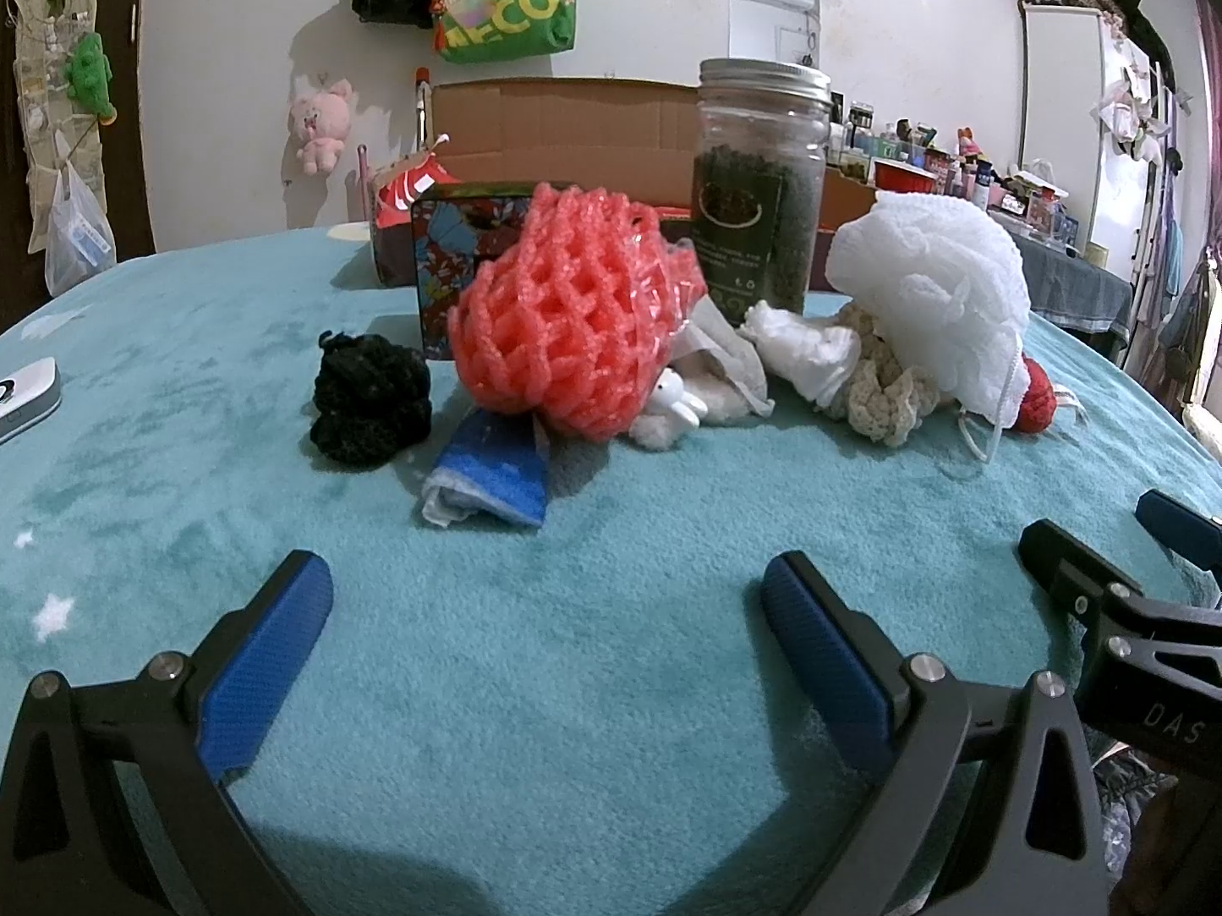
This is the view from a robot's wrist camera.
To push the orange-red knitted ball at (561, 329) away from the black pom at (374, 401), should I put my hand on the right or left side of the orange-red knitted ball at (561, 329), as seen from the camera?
left
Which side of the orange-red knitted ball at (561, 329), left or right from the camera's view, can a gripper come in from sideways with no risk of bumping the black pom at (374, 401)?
right
